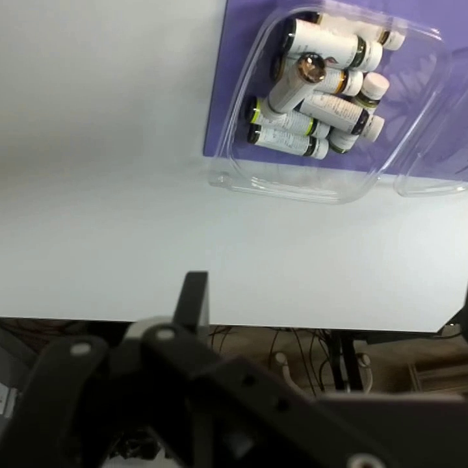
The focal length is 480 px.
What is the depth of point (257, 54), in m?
0.346
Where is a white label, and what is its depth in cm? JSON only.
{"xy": [314, 39], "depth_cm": 34.9}
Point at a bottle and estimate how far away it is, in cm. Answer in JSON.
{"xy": [268, 137], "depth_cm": 43.9}
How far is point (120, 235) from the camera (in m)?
0.580
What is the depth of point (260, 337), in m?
2.397
